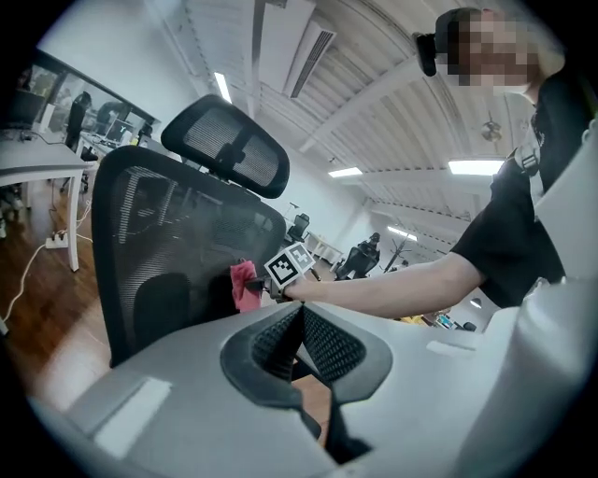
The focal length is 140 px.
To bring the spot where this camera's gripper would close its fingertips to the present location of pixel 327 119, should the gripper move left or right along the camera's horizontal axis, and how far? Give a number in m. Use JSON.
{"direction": "right", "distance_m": 0.476}

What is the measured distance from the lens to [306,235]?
4375 millimetres

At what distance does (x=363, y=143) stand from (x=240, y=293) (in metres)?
3.267

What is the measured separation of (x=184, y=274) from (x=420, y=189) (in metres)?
3.914

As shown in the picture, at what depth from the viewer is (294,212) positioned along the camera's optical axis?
4.229 metres

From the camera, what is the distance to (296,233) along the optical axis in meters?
4.131

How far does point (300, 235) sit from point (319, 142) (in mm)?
2656

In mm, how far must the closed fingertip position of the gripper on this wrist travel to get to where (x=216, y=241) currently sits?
299

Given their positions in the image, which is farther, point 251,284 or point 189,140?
point 251,284

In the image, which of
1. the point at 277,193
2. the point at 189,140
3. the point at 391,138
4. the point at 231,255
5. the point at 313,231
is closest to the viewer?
the point at 189,140

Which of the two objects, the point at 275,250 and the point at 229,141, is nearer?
the point at 229,141

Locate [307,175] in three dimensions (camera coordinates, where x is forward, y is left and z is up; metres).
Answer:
(4.070, -0.194, 1.842)

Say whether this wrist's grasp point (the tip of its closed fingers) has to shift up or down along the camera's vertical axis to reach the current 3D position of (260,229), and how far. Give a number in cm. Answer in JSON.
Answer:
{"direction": "up", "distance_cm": 7.3}

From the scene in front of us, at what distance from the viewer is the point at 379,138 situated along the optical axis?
80.90 inches

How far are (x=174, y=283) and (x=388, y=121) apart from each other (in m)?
2.777

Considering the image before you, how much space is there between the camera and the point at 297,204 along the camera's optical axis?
420.2 centimetres

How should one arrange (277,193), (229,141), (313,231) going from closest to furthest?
(229,141) → (277,193) → (313,231)

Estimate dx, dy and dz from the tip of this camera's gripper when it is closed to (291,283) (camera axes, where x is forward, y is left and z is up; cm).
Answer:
(18.9, 2.9, -5.0)

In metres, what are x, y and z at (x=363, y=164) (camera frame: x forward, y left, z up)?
(3.233, -1.598, 1.827)

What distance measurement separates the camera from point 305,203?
13.941 feet

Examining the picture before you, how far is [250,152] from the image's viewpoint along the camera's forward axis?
31.9 centimetres

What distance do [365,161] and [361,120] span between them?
128.5 centimetres

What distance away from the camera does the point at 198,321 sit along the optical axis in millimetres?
286

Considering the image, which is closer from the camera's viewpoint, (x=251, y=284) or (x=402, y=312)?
(x=402, y=312)

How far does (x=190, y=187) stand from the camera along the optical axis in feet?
0.804

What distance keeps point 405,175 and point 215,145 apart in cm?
331.8

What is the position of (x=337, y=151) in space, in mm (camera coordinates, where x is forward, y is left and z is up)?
(3318, -946, 2204)
